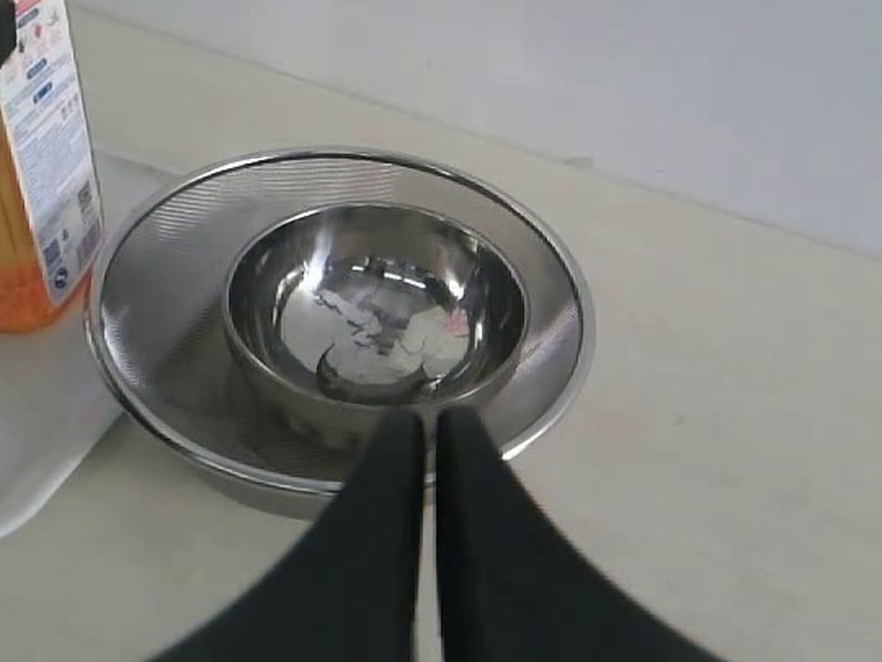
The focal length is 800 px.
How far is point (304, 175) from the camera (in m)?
0.460
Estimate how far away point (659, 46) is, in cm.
53.6
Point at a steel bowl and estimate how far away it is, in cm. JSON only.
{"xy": [368, 306], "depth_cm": 42.0}
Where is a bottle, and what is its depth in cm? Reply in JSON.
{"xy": [12, 208], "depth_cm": 37.6}
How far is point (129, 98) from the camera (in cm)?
60.3
